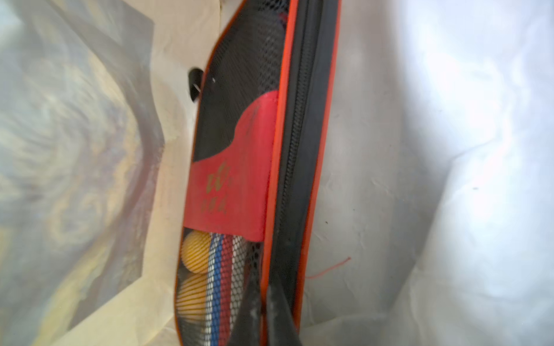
Prompt: Looking at this photo, would you say the spot at pixel (x=323, y=281) is nearer to the camera than the spot at pixel (x=323, y=111)? Reply YES or NO.
Response: NO

Prompt: distance from camera to the spot at pixel (x=318, y=31)? Round it. Tell me briefly.
Response: Roughly 0.09 m from the viewpoint.

Prompt: Could you estimate how far the spot at pixel (x=416, y=187) is from the camera? Round it. Tell me briefly.
Response: About 0.12 m.

Prompt: Depth to the spot at pixel (x=242, y=40), please. Round it. Tell me briefly.
Response: Its depth is about 0.13 m.

Prompt: Give the depth of the spot at pixel (x=358, y=212) relative to the camera. Round it. Tell me briefly.
Response: The camera is 0.14 m from the spot at pixel (x=358, y=212).

Prompt: Depth estimate for the spot at pixel (x=264, y=23), please. Round it. Tell me briefly.
Response: 0.10 m.

